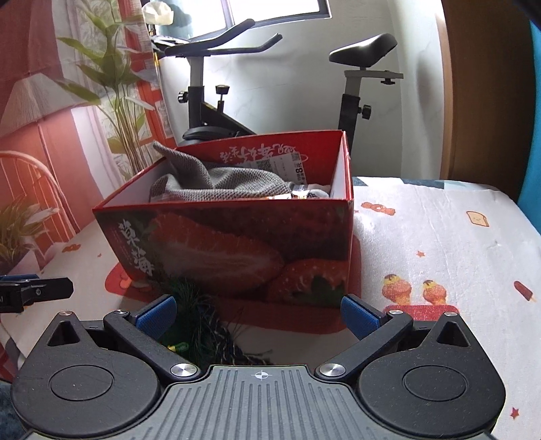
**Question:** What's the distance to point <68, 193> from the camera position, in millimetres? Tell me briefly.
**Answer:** From the lens, point <68, 193> is about 495 mm away.

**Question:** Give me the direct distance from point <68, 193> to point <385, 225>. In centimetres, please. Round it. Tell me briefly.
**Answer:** The straight-line distance between point <68, 193> and point <385, 225> is 69 cm.

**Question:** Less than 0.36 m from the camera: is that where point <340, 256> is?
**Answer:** Yep

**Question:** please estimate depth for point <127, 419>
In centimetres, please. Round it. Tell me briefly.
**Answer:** Point <127, 419> appears at a camera distance of 4 cm.

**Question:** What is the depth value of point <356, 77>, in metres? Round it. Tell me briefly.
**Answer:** The distance from the camera to point <356, 77> is 0.66 m.

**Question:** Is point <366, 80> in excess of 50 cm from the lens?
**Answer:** Yep

